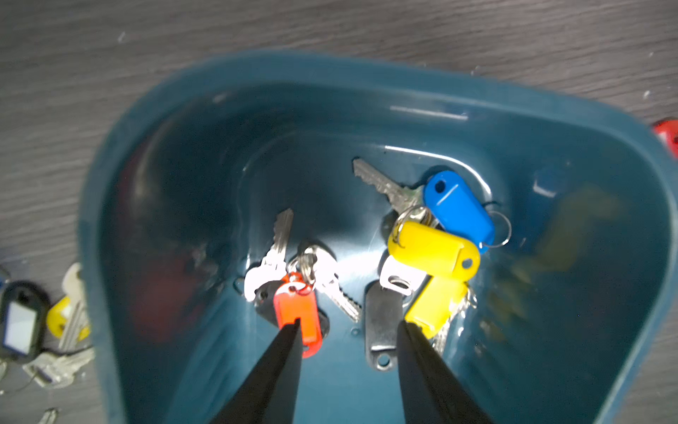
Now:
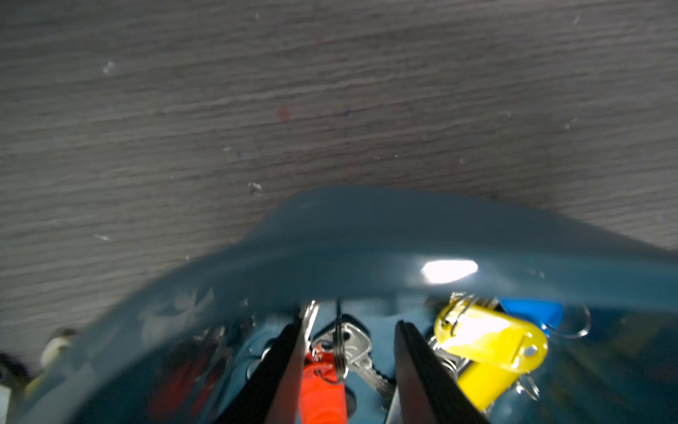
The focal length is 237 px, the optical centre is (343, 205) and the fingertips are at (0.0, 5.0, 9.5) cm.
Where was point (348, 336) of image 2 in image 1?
[316, 258]
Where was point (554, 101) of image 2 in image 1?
[459, 53]
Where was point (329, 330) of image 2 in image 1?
[300, 253]
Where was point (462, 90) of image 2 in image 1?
[386, 47]
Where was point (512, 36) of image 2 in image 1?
[418, 4]
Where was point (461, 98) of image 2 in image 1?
[385, 52]
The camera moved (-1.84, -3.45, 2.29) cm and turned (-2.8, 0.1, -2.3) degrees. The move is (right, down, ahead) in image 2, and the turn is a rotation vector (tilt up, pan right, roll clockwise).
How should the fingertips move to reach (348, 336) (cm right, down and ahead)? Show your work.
Match in image 1: (316, 258)
Lens distortion: small
With the camera's turn undone = (316, 258) rotated by (2.8, -0.1, 2.3) degrees = (314, 245)
Parallax in y = 245 - 336 = -91 px
Pixels from centre = 245 - 205 = 40 px
Depth = (focal length × move down - pixels from centre × move ahead) / parallax = (237 × (-3.45) - 40 × 2.29) / (-91) = (-817.65 - 91.6) / (-91) = -909.25 / (-91) = 10.0 cm
Right of the camera ≈ 0.2 cm
Down from the camera ≈ 5.2 cm
From the fingertips = (right, down, depth) - fingertips = (0.2, 5.2, 10.0) - (0.0, 5.0, 9.5) = (0.2, 0.2, 0.5) cm
Between the fingers? yes
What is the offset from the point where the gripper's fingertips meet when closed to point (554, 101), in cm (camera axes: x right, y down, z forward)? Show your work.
Match in image 1: (459, 53)
Lens distortion: small
With the camera's turn undone = (459, 53) rotated by (2.8, -0.1, 2.3) degrees = (469, 41)
Parallax in x = 469 - 554 = -85 px
Pixels from centre = 469 - 343 = 126 px
Depth = (focal length × move right - pixels from centre × move ahead) / parallax = (237 × (-1.84) - 126 × 2.29) / (-85) = (-436.08 - 288.54) / (-85) = -724.62 / (-85) = 8.5 cm
Right of the camera ≈ 7.6 cm
Down from the camera ≈ -3.5 cm
From the fingertips = (right, down, depth) - fingertips = (7.6, -3.5, 8.5) - (0.0, 5.0, 9.5) = (7.6, -8.5, -1.0) cm
Between the fingers? no
